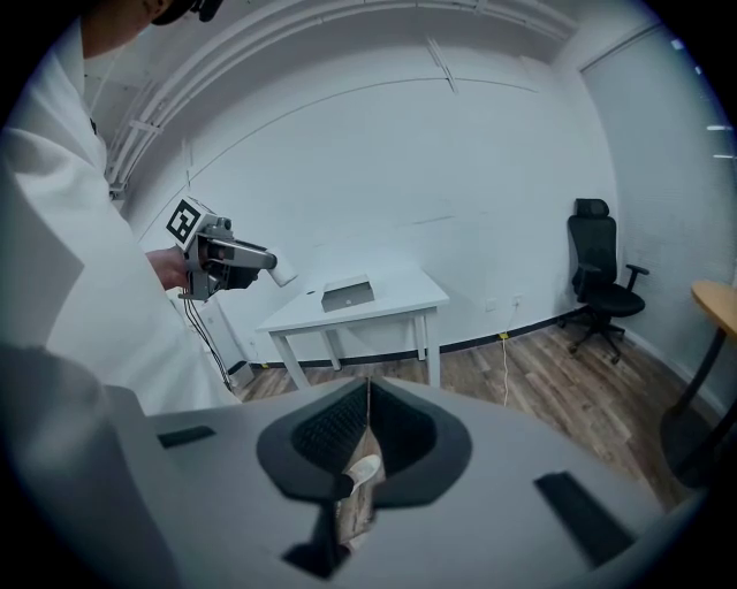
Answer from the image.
1. Depth to the walls at (460, 194), please. Tell me briefly.
Approximately 991 mm.
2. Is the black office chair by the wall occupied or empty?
The office chair is empty.
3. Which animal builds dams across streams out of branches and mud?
The beaver
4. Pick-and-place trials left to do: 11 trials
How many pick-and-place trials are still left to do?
11 trials
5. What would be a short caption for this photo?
Person holding a gripper device in a white-walled room
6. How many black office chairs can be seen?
There is one black office chair.
